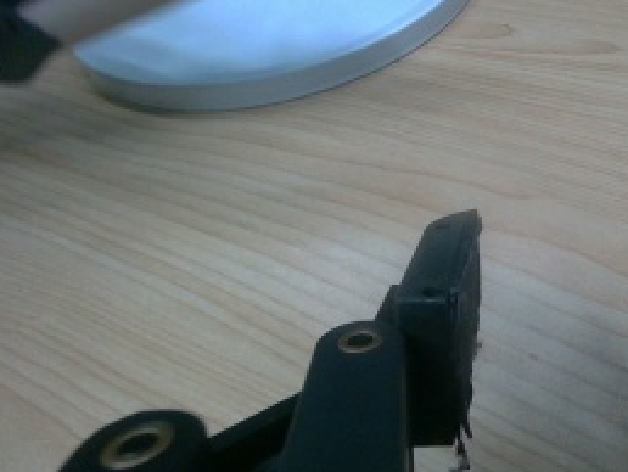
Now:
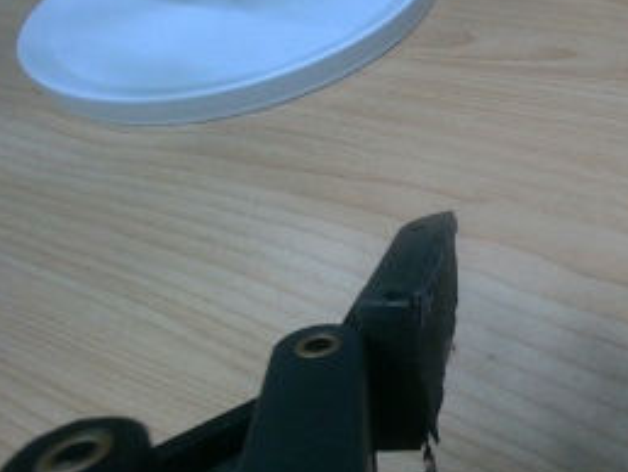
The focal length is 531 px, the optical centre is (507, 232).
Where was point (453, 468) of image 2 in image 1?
[493, 467]
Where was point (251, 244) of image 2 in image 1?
[293, 233]
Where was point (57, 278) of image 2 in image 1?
[105, 260]
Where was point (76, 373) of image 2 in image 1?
[124, 354]
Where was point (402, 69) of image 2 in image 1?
[443, 60]
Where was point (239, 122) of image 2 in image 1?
[280, 110]
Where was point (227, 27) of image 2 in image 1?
[269, 14]
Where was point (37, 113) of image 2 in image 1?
[85, 95]
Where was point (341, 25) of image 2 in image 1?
[383, 14]
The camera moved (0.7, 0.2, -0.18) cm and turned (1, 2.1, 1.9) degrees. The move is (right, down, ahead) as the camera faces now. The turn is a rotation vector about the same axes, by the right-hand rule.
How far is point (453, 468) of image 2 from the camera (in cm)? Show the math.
Same point in image 1: (493, 467)
Lens distortion: small
With the camera's turn undone = (493, 467) rotated by (-1, -2.1, -1.9) degrees = (481, 479)
Shift in x = 481 - 453 = 28 px
Pixels from centre = 481 - 507 = -26 px
Depth = (focal length * move right - pixels from centre * move ahead) / shift = (531 * 0.7 - (-26) * (-0.18)) / 28 = (371.7 - 4.68) / 28 = 367.02 / 28 = 13.1 cm
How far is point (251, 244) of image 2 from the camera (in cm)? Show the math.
Same point in image 1: (293, 233)
Lens distortion: small
With the camera's turn undone = (293, 233) rotated by (-1, -2.1, -1.9) degrees = (270, 250)
Shift in x = 270 - 251 = 19 px
Pixels from centre = 270 - 507 = -237 px
Depth = (focal length * move right - pixels from centre * move ahead) / shift = (531 * 0.7 - (-237) * (-0.18)) / 19 = (371.7 - 42.66) / 19 = 329.04 / 19 = 17.3 cm
